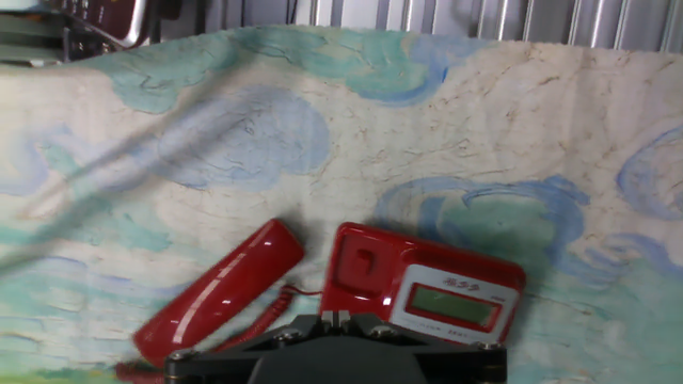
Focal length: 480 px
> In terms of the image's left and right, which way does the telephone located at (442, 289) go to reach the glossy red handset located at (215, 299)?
Left
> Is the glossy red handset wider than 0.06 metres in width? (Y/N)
N
